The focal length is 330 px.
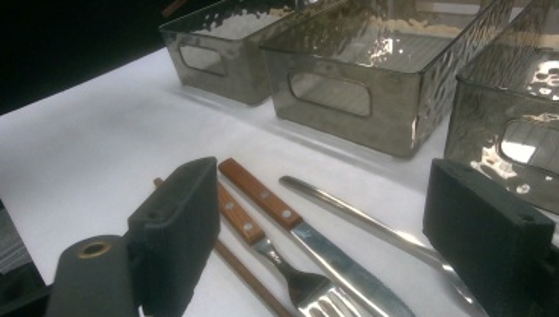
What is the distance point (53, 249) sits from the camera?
25.7 cm

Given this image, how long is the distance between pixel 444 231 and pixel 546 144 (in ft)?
0.71

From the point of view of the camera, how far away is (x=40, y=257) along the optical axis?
0.830 feet

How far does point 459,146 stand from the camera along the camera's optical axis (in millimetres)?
221

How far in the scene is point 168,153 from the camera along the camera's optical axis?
330 millimetres

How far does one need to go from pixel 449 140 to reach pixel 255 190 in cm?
14.5

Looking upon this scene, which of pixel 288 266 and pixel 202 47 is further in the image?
pixel 202 47

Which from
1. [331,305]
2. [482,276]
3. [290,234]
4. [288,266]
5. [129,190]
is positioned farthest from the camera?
[129,190]

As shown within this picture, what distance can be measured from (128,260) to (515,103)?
0.20 metres

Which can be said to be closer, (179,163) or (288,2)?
(179,163)

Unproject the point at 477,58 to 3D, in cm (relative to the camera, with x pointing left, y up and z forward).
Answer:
(-13.1, 6.6, 21.1)

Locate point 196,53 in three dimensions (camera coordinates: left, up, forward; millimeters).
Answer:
(97, 122, 387)

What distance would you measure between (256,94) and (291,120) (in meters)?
0.06

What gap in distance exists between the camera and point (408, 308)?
17.4 centimetres

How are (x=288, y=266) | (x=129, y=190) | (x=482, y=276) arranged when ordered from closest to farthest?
(x=482, y=276)
(x=288, y=266)
(x=129, y=190)

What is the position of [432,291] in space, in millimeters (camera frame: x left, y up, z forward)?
(-85, -74, 179)

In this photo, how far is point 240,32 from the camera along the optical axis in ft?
1.67

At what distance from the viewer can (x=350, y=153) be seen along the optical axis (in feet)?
0.92

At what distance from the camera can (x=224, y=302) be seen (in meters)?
0.20

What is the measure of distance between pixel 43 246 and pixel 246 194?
0.533ft

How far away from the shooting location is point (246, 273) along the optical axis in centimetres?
20.9

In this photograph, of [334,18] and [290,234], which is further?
[334,18]

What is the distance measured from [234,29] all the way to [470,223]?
482 millimetres
